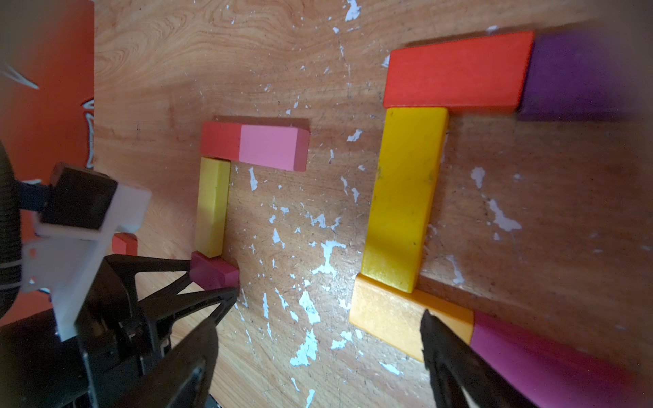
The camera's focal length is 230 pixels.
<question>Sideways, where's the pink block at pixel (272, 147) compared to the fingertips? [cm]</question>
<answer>left: 3.7 centimetres</answer>
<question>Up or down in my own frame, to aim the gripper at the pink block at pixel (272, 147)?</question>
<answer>up</answer>
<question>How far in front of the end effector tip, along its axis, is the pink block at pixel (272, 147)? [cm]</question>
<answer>around 10.7 centimetres</answer>
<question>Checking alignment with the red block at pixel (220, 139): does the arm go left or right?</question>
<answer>left</answer>
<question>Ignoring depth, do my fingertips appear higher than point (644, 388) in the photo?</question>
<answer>yes</answer>
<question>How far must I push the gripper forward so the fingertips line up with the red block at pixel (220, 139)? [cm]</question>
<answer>around 14.3 centimetres</answer>
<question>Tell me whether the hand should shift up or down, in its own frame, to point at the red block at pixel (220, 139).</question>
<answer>up</answer>
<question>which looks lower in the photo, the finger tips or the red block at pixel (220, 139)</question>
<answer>the finger tips</answer>
